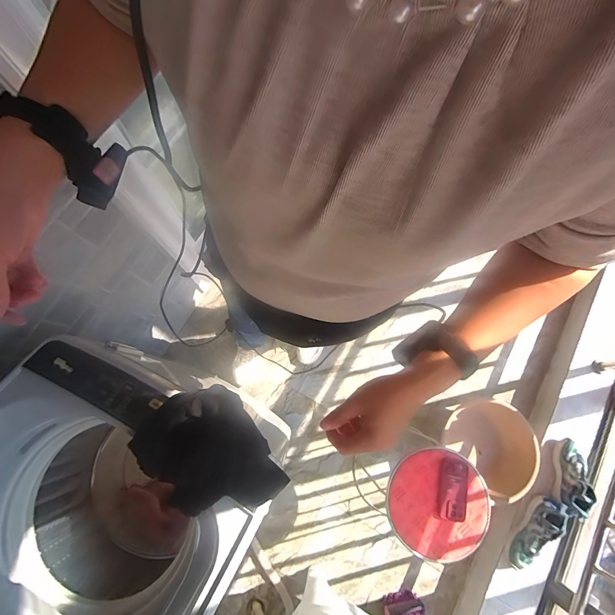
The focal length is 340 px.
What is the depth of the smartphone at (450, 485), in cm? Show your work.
Opposite edges: (455, 457), (450, 521)
True span across the view: about 17.9 cm
Apparent span = sqrt((455 - 450)^2 + (521 - 457)^2) = 64 px
Depth = focal length * true span / apparent span = 340 * 17.9 / 64 = 95.1 cm
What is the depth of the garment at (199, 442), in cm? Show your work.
Opposite edges: (179, 393), (252, 509)
True span across the view: about 22.3 cm
Apparent span = sqrt((252 - 179)^2 + (509 - 393)^2) = 137 px
Depth = focal length * true span / apparent span = 340 * 22.3 / 137 = 55.3 cm
